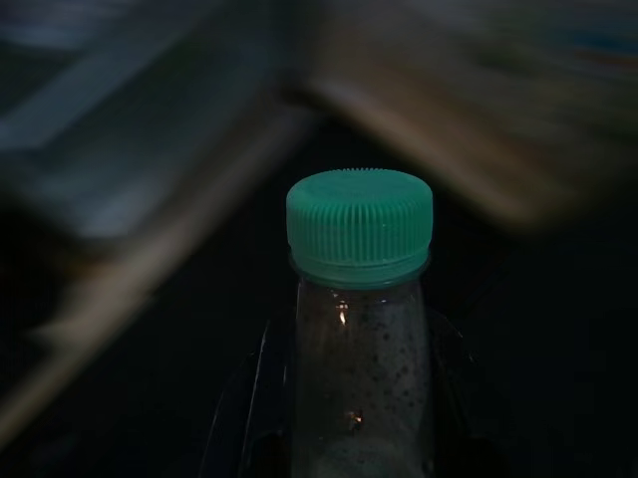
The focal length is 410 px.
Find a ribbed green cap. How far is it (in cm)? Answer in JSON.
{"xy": [360, 223], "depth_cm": 6.9}
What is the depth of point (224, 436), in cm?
6.7
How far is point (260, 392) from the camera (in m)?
0.076
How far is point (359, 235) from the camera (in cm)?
6.9
